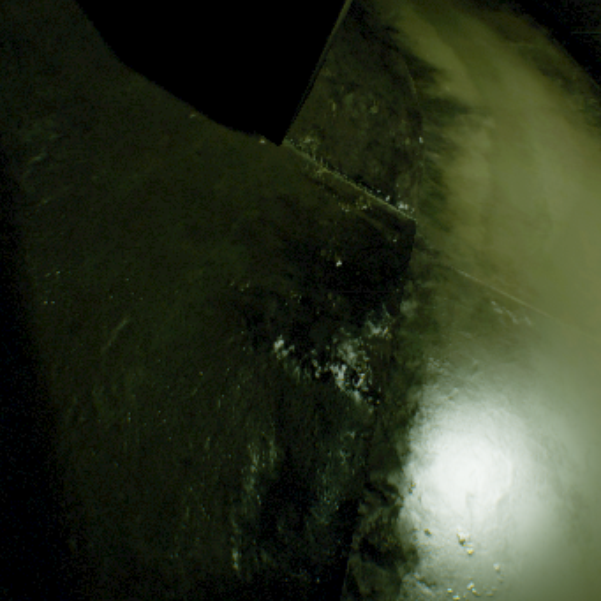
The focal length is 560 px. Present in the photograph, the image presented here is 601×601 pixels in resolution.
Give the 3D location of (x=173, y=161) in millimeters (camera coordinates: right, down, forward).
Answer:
(-337, -377, 1496)

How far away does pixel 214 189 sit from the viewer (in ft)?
5.03

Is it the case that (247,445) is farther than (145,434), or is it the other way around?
(247,445)

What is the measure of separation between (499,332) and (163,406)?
1158 millimetres

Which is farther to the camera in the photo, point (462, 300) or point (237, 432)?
point (462, 300)

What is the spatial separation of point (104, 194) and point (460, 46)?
245cm

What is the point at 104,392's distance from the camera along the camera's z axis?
1.18 metres

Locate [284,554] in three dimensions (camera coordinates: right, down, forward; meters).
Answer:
(-0.02, 0.47, 1.20)

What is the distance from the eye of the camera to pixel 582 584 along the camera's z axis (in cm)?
153

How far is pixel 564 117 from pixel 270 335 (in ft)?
8.06

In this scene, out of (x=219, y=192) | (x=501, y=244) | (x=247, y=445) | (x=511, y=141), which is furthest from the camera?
(x=511, y=141)

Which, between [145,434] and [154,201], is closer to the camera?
[145,434]

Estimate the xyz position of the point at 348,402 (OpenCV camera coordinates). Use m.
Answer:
(0.12, 0.23, 1.41)

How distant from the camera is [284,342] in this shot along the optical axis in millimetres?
1420

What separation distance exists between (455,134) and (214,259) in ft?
4.98

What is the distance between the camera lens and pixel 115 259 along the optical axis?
1307 mm

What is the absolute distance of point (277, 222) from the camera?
159 centimetres

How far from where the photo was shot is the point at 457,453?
160cm

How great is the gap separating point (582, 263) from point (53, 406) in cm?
200

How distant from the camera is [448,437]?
63.5 inches

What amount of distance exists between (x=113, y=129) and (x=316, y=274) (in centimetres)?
64

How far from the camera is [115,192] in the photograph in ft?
4.44

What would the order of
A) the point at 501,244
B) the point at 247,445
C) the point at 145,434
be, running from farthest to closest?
the point at 501,244 > the point at 247,445 > the point at 145,434
